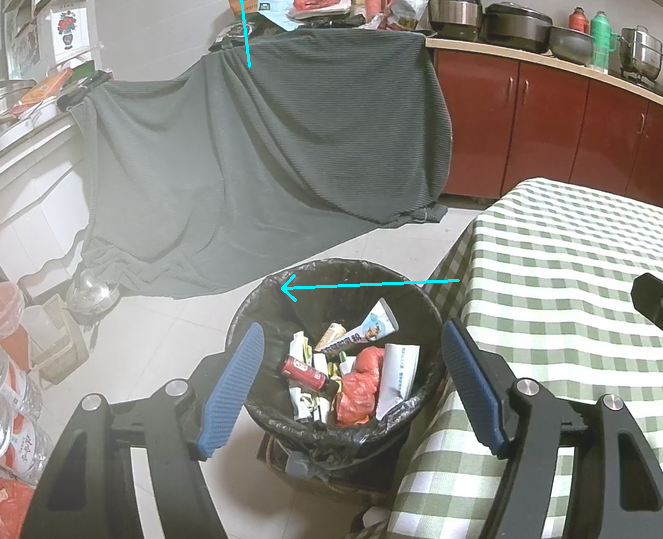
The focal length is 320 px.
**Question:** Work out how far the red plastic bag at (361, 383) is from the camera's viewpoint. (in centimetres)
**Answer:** 31.6

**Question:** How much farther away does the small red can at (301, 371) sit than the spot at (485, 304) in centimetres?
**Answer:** 9.1

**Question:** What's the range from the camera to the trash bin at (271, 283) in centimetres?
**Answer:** 37.4

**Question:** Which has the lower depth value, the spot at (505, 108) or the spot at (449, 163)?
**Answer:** spot at (505, 108)

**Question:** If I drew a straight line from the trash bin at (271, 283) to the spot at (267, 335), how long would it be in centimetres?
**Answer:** 6.1

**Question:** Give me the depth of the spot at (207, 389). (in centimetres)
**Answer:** 7.8

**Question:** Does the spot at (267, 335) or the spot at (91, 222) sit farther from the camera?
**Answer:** spot at (91, 222)

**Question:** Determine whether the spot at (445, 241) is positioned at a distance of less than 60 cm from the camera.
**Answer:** No

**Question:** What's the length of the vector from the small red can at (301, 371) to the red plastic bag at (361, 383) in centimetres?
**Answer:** 6.5

